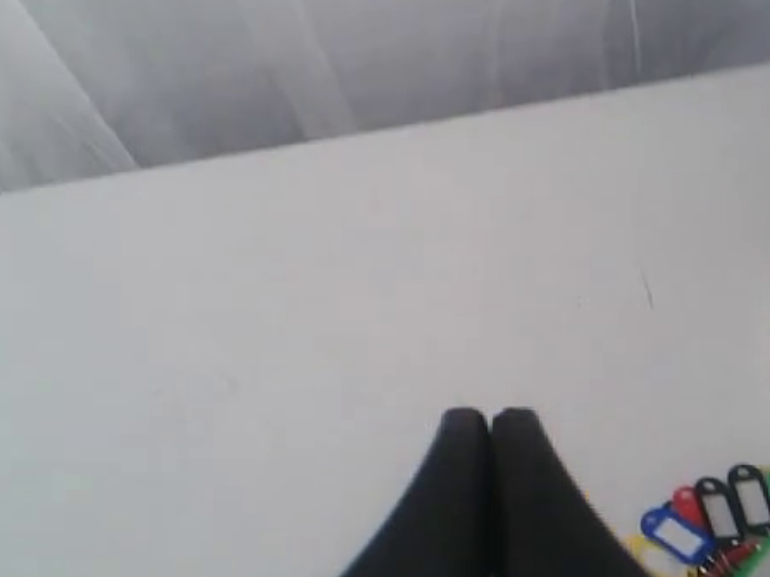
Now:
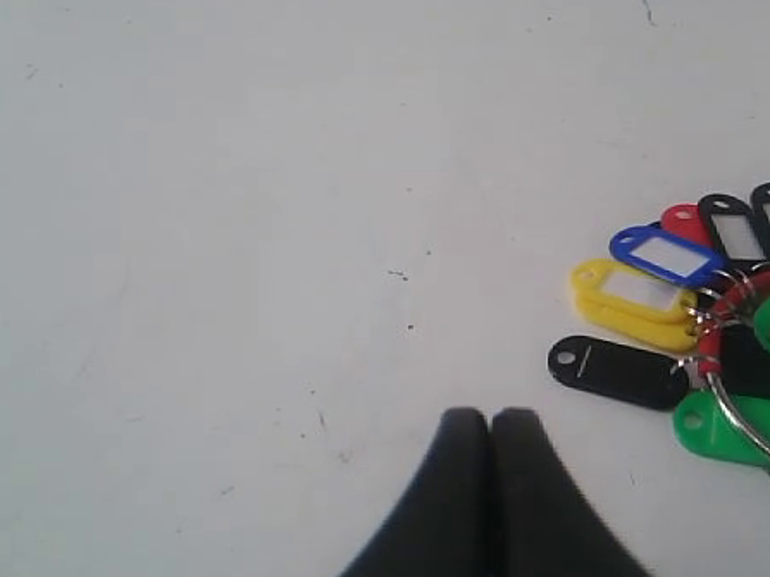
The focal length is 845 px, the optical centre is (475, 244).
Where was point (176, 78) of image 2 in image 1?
[332, 390]
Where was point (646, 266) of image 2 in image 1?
[664, 545]
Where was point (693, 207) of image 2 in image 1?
[691, 489]
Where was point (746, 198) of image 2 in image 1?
[725, 479]
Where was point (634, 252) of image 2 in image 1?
[656, 531]
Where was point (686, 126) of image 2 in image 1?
[682, 409]
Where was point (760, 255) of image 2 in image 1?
[735, 531]
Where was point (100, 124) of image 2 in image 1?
[292, 440]
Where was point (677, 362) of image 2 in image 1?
out of view
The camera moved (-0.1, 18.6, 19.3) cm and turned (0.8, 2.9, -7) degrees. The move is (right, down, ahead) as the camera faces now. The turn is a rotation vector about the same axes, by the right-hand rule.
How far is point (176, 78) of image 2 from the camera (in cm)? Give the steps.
Match in image 1: (332, 390)
Lens distortion: small
Corrected for the turn = (332, 390) rotated by (-0.8, -2.9, 7) degrees = (270, 382)
Parallax in y = 382 - 78 = 304 px
Pixels from centre = 382 - 244 = 138 px
Depth = (focal length × move down - pixels from centre × move ahead) / parallax = (845 × 18.6 - 138 × 19.3) / 304 = (15717 - 2663.4) / 304 = 13053.6 / 304 = 42.9 cm
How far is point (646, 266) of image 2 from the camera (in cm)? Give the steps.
Match in image 1: (664, 545)
Lens distortion: small
Corrected for the turn = (664, 545) rotated by (-0.8, -2.9, 7) degrees = (582, 574)
Parallax in y = 574 - 266 = 308 px
Pixels from centre = 574 - 244 = 330 px
Depth = (focal length × move down - pixels from centre × move ahead) / parallax = (845 × 18.6 - 330 × 19.3) / 308 = (15717 - 6369) / 308 = 9348 / 308 = 30.4 cm
